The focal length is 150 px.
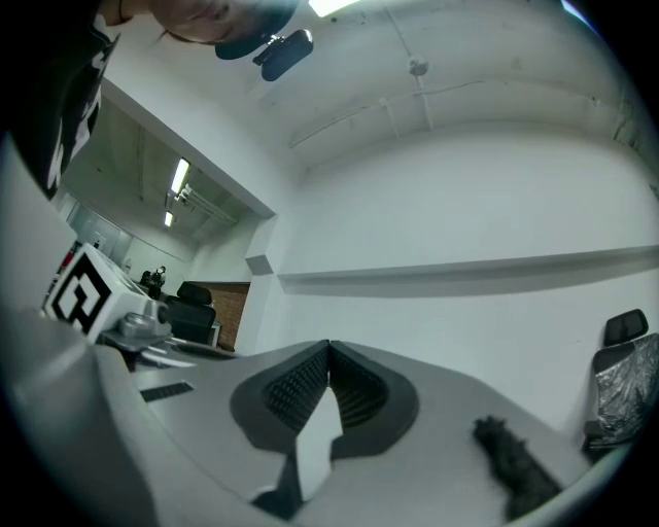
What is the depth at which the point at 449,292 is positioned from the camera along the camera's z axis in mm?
815

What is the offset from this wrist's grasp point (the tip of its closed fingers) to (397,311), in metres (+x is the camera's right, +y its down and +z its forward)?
(0.441, 0.266, 0.832)

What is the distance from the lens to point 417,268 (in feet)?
2.894

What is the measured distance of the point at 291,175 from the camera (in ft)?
6.325

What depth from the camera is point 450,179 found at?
3.124 feet

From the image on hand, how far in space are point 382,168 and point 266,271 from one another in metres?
1.586

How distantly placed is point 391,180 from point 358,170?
0.489 metres

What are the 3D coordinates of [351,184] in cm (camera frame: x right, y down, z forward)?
(21.3, -80.7, 151.0)

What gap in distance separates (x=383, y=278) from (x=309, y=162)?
2.036 meters

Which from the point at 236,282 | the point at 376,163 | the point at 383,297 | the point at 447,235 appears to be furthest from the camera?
the point at 236,282

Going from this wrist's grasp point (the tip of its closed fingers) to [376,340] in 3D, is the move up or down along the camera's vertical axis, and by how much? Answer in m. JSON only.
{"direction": "down", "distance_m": 0.453}

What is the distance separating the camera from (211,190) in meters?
2.805

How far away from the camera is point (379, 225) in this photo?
112.3 cm

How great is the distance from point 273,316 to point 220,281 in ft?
5.956

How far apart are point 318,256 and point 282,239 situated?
21.22 inches

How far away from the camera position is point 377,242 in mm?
1074

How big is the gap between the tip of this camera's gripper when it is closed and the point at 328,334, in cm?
111.7

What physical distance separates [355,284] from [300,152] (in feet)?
6.642

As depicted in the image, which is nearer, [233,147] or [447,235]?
[447,235]

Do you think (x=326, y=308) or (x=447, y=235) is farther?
(x=326, y=308)

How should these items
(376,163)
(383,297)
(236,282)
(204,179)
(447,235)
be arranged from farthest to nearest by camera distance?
(204,179)
(236,282)
(376,163)
(383,297)
(447,235)

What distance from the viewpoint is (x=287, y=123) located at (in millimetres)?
1672

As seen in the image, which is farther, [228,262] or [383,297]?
[228,262]

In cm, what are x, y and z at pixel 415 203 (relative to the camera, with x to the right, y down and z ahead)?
(62.9, -44.1, 103.6)

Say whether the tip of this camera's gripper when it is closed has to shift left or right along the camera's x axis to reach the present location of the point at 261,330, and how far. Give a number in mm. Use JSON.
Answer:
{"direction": "left", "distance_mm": 619}

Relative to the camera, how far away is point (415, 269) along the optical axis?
2.957ft

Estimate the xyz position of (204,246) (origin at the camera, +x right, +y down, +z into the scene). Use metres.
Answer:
(-4.209, -0.526, 4.320)
